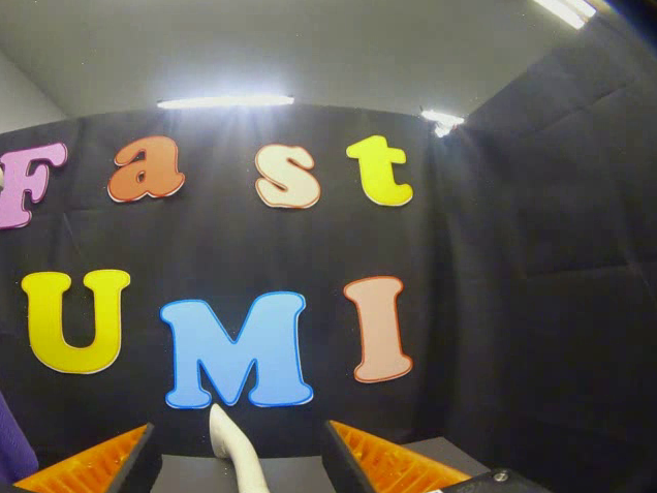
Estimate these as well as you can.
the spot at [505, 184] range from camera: 0.724 m.
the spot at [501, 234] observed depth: 0.733 m.
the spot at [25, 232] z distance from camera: 0.667 m.
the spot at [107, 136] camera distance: 0.838 m.
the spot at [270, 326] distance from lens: 0.768 m.
